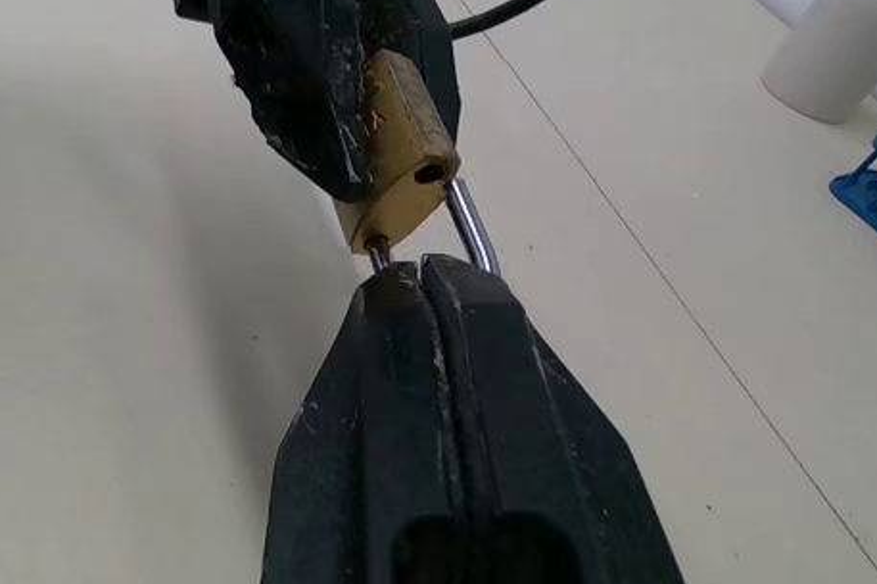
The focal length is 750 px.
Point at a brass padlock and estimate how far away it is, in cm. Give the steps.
Pixel: (415, 162)
Opposite edges: (385, 242), (419, 79)
Size in the image = sqrt((419 - 385)^2 + (242 - 79)^2) = 167 px
Real size ≈ 2.7 cm
Depth = focal length * real size / size in the image = 750 * 2.7 / 167 = 12.1 cm
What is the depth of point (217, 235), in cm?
31.5
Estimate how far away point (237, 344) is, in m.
0.282
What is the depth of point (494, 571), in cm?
5.9
